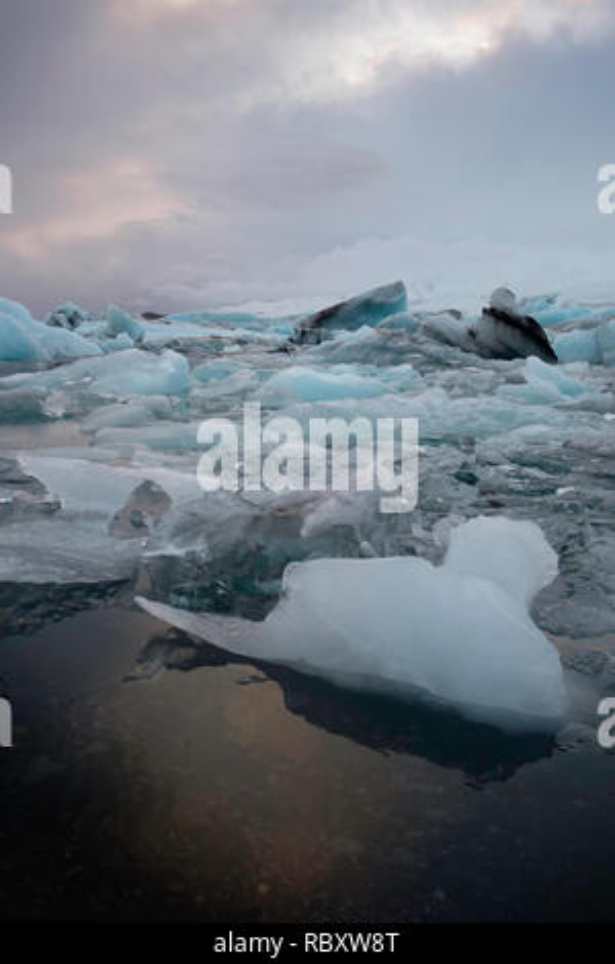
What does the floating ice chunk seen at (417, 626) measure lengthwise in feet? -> Best guess, 3.3 ft.
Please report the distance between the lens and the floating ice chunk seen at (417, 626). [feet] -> Estimated at 6.4 ft.
